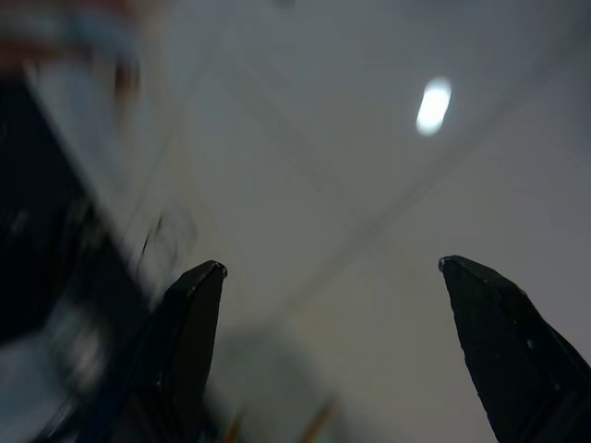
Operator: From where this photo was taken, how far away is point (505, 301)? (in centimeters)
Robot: I'd estimate 8.2 cm.
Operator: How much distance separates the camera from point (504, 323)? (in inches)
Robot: 3.1 in from the camera.
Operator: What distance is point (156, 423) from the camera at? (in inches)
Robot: That's 2.7 in.
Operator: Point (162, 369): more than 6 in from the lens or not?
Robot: No.
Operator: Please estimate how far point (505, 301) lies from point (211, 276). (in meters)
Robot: Somewhere around 0.072 m.
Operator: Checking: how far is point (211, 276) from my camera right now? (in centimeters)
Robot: 10.2 cm from the camera.
